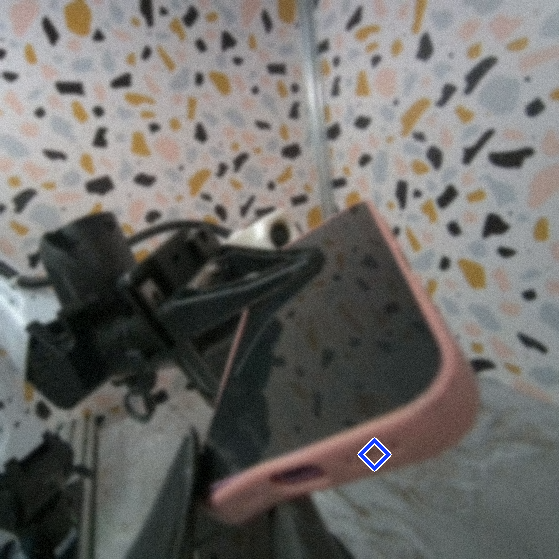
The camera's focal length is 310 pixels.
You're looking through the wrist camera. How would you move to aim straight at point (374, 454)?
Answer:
right 0.029m, up 0.029m
